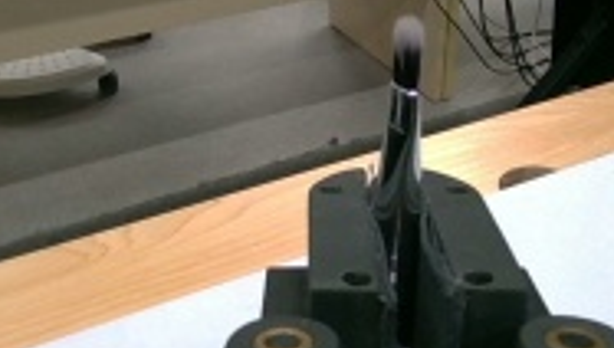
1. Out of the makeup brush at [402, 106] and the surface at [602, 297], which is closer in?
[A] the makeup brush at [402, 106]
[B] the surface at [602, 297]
[A] the makeup brush at [402, 106]
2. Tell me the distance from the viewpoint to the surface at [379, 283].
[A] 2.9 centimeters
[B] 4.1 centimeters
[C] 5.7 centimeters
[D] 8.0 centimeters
[D] 8.0 centimeters
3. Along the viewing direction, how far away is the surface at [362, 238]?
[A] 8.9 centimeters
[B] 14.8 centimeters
[A] 8.9 centimeters
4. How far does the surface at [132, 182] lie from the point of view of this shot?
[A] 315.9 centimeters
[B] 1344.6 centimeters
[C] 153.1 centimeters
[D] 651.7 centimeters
[C] 153.1 centimeters
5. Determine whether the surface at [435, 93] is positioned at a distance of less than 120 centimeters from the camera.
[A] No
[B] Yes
[A] No
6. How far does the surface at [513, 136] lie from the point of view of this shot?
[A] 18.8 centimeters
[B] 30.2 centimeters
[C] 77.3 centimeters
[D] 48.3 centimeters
[D] 48.3 centimeters
